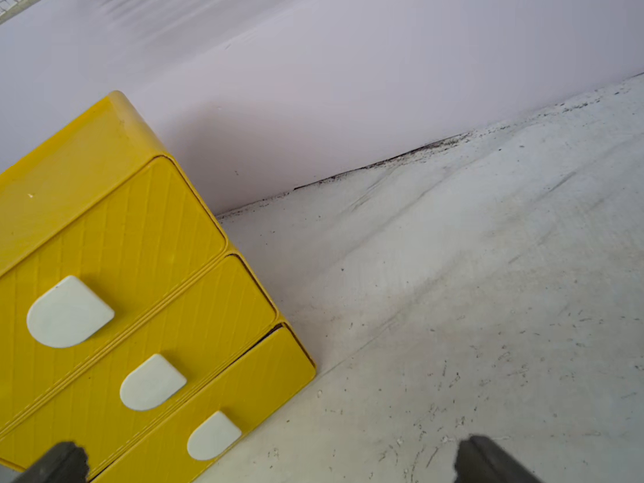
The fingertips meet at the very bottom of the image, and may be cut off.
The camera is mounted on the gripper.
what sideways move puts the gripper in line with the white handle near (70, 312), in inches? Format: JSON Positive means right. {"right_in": -4.1}
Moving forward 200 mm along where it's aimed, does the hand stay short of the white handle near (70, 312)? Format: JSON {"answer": false}
